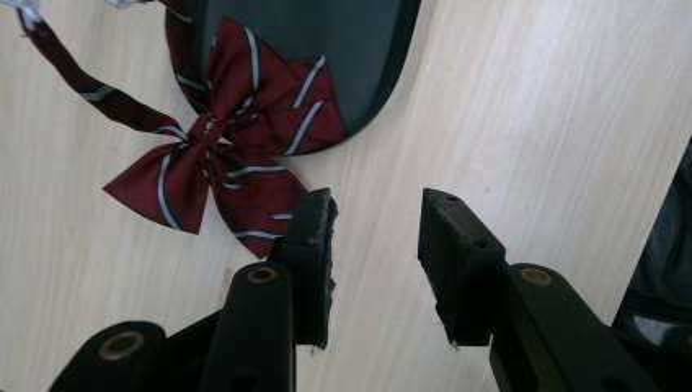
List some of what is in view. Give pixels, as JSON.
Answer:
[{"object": "dark red bow tie", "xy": [221, 154]}]

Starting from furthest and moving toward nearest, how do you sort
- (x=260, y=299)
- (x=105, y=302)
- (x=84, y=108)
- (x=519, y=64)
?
(x=105, y=302) > (x=84, y=108) > (x=519, y=64) > (x=260, y=299)

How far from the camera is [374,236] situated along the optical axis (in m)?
0.264

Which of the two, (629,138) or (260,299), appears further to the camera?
(629,138)

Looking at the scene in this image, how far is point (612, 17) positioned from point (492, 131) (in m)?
0.106

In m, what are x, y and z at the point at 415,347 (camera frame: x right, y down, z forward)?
(0.054, 0.117, 0.273)

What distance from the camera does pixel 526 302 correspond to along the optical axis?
62mm

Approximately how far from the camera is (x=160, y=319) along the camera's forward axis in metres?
0.285

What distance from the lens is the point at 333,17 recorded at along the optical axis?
0.795ft

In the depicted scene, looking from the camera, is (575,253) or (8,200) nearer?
(575,253)

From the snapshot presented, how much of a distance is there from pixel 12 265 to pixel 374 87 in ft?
1.063

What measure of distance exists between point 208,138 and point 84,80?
85 mm

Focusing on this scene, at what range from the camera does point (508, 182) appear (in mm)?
252

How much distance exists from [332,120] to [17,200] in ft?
0.855

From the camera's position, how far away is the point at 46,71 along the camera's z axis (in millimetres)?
264

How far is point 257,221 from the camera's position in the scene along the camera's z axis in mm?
252

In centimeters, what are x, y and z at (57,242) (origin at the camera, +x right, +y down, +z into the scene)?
(-23.2, 3.7, 28.2)

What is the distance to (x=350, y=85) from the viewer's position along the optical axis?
0.247 m
